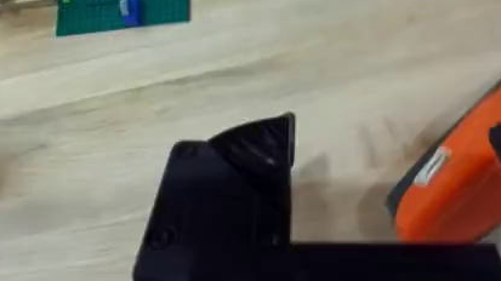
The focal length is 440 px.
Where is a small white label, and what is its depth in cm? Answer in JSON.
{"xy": [440, 155], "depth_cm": 36.4}
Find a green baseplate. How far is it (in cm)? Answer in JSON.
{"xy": [87, 15], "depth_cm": 52.0}
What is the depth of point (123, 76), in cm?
49.3
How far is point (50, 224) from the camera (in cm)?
45.5
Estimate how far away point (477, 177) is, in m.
0.33
